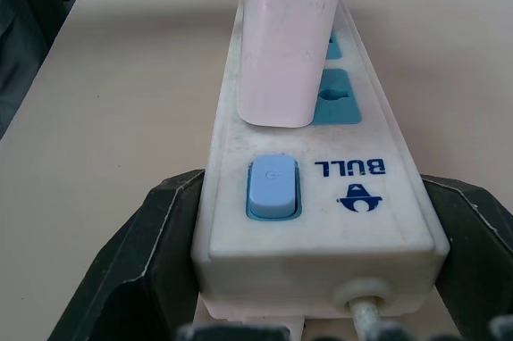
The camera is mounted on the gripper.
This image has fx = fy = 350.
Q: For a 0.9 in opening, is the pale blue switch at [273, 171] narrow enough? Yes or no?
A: yes
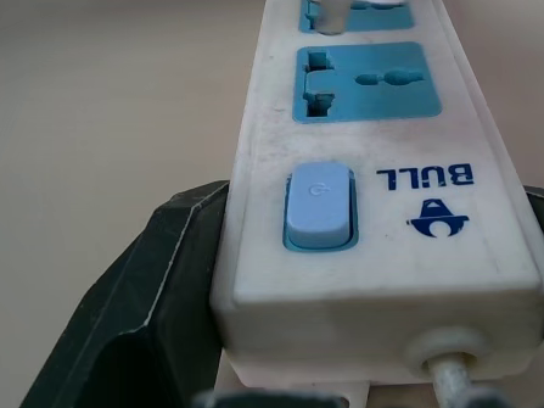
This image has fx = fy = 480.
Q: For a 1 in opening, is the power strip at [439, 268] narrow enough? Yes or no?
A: no
